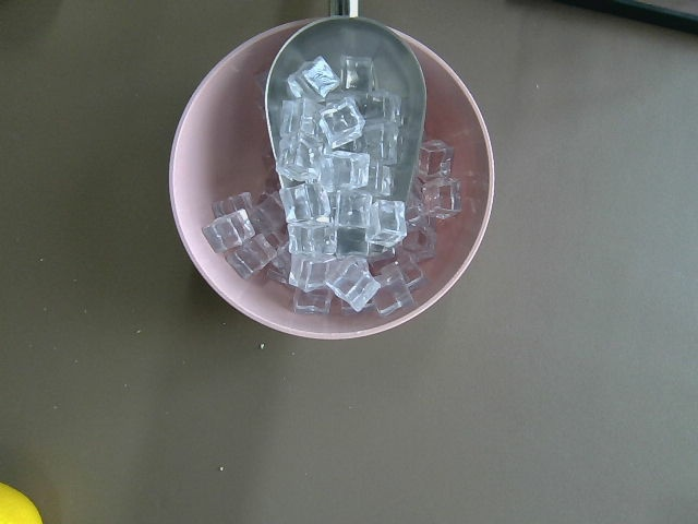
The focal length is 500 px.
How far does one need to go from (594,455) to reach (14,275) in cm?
48.0

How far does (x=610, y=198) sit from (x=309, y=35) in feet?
0.879

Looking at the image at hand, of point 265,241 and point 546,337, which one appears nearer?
point 265,241

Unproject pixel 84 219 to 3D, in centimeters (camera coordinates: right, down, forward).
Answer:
(-21.4, -3.2, 40.5)

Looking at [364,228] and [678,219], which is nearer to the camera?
[364,228]

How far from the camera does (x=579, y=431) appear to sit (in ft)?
1.290

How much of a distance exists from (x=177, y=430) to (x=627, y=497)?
1.163ft

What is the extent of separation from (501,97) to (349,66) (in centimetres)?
15.4

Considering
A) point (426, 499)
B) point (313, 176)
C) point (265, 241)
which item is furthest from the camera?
point (426, 499)

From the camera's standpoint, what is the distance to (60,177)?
16.03 inches

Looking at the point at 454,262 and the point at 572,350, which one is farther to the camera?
the point at 572,350

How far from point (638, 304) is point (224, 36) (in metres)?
0.397

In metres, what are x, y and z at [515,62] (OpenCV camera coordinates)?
(0.134, -0.161, 0.411)

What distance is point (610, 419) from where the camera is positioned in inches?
15.49

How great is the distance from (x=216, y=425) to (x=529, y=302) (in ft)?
0.867

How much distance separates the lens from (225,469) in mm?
393

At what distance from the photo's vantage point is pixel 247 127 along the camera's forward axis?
1.202ft

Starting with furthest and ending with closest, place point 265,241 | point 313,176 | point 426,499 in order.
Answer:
1. point 426,499
2. point 265,241
3. point 313,176

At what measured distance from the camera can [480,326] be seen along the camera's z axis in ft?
1.306

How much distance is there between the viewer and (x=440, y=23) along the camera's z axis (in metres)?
0.413

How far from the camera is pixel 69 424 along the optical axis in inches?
15.57

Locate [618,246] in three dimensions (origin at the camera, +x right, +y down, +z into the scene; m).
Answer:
(0.214, -0.011, 0.401)

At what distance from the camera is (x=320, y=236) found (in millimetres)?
317
